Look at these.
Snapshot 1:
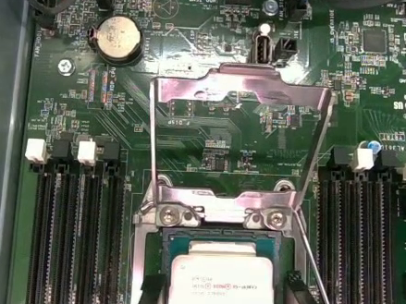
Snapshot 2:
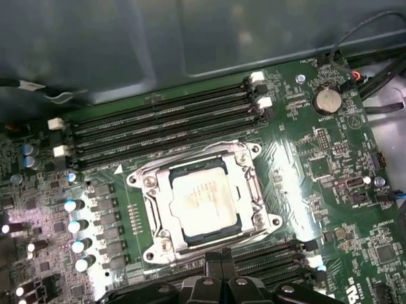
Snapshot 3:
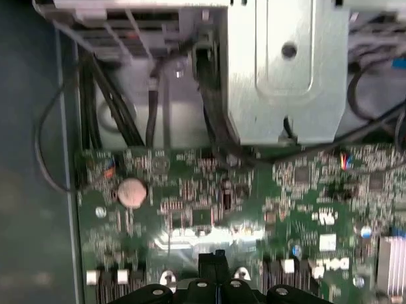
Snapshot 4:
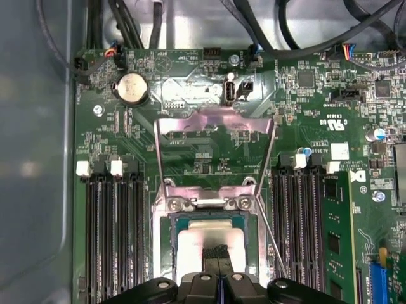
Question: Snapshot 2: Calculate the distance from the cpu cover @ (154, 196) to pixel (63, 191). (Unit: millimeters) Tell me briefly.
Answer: 67 mm or so.

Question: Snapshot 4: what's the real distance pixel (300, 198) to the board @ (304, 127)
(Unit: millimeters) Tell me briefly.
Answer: Close to 51 mm.

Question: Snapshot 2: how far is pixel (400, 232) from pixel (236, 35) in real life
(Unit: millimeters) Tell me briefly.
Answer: I get 188 mm.

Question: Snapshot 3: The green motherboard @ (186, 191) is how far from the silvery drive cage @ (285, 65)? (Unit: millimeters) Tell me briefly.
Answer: They're about 115 mm apart.

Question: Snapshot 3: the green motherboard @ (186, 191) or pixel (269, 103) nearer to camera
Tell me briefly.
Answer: Pixel (269, 103) sits closer.

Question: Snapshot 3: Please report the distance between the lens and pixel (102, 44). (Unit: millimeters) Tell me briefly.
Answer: About 148 mm from the camera.

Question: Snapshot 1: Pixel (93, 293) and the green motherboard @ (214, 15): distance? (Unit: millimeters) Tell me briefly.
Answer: Straight line: 136 mm.

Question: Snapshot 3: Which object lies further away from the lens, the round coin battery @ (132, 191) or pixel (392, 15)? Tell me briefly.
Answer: The round coin battery @ (132, 191) is further away.

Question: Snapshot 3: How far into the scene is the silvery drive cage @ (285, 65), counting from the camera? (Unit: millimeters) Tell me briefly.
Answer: Around 103 mm.

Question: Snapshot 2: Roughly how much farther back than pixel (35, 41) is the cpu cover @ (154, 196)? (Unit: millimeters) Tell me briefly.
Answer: Estimated 63 mm.

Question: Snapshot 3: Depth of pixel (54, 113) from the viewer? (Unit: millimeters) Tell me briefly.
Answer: About 160 mm.

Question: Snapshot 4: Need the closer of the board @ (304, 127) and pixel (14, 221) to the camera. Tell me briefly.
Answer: Pixel (14, 221), I think.

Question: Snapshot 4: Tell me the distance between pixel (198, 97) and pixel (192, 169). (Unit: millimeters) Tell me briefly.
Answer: About 51 mm apart.

